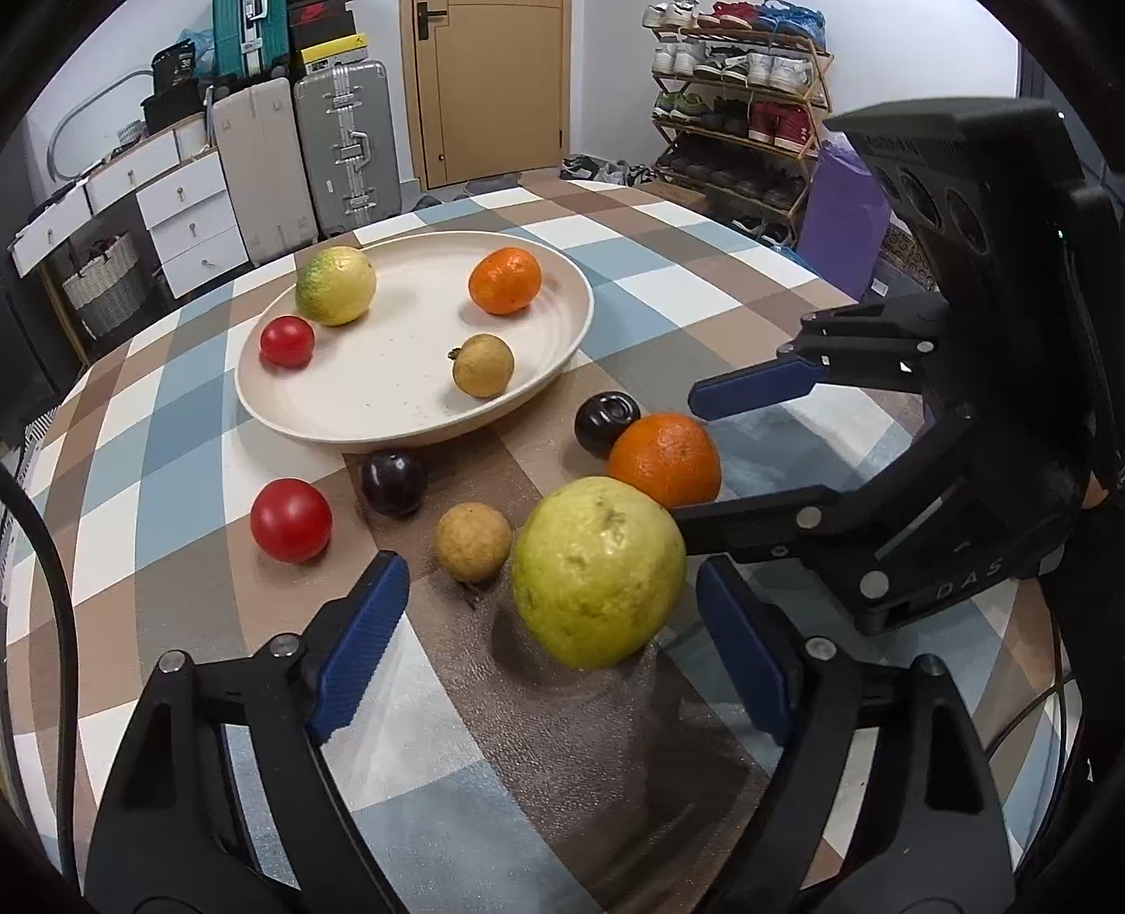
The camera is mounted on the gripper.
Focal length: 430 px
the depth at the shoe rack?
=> 109.5 centimetres
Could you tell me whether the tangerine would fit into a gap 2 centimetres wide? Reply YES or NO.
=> NO
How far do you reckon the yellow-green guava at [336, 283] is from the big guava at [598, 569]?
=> 20.8 centimetres
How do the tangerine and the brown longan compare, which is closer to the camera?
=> The brown longan
